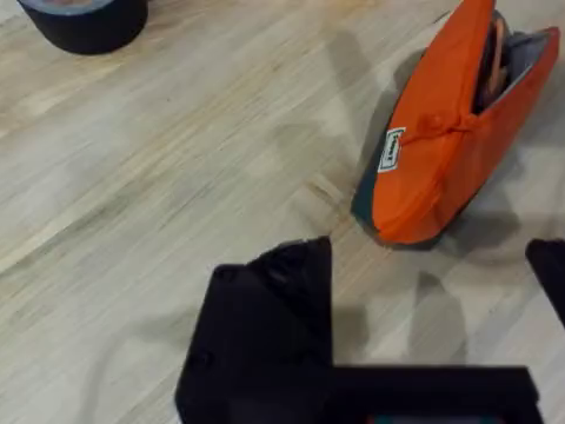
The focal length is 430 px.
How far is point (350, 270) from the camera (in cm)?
34.9
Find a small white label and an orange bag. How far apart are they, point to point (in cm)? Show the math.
Small white label: pixel (394, 150), depth ≈ 33.3 cm
Orange bag: pixel (454, 130), depth ≈ 28.7 cm
Difference in the image plane ≈ 3.4 cm
Depth difference = 33.3 - 28.7 = 4.6 cm
Straight-line distance = √(difference in the image plane² + depth difference²) = √(3.4² + 4.6²) = 5.7 cm
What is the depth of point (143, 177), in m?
0.34
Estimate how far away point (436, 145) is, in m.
0.29
